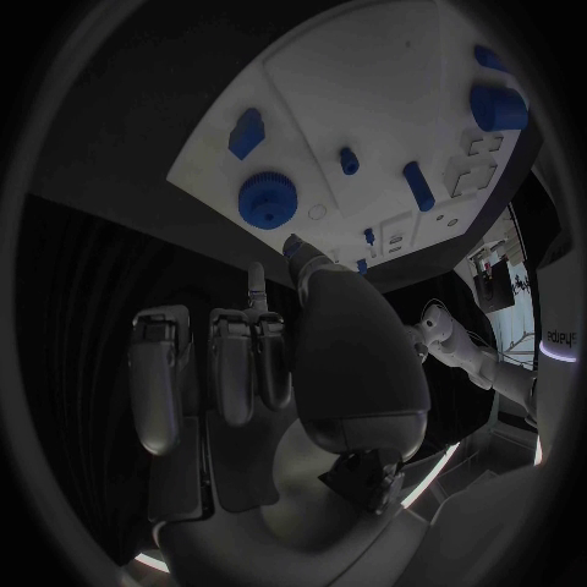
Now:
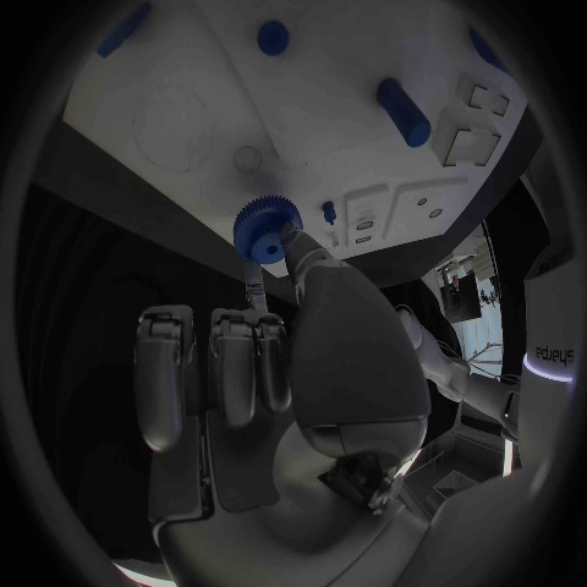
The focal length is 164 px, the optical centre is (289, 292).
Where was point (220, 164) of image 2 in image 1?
[298, 215]
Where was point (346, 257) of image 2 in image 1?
[380, 262]
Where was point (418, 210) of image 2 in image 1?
[438, 223]
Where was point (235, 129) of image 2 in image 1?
[312, 195]
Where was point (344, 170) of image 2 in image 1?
[380, 209]
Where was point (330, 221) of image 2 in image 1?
[370, 242]
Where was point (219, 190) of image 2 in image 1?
[294, 230]
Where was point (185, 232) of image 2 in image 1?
[258, 257]
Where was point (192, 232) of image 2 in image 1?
[264, 257]
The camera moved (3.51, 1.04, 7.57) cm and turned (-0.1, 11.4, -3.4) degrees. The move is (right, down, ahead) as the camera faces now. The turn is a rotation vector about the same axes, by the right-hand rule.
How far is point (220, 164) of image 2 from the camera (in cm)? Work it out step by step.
In image 1: (298, 215)
Lens distortion: too large to triangulate
Depth ≈ 11.5 cm
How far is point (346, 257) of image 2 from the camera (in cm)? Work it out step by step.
In image 1: (380, 262)
Lens distortion: too large to triangulate
Depth ≈ 32.0 cm
